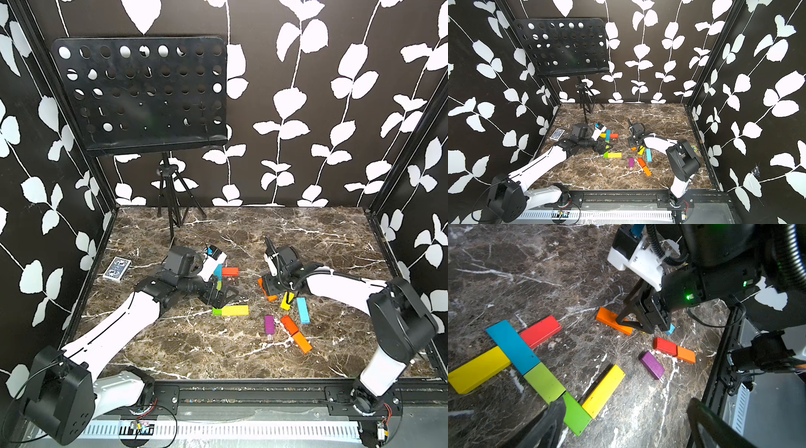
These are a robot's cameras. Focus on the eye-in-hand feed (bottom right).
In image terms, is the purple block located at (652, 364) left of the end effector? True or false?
False
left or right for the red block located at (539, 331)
Left
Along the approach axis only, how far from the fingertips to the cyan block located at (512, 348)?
10.6 centimeters
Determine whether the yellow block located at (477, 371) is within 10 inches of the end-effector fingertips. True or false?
True
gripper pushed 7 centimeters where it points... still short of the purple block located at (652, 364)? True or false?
True
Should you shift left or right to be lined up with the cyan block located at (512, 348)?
Left
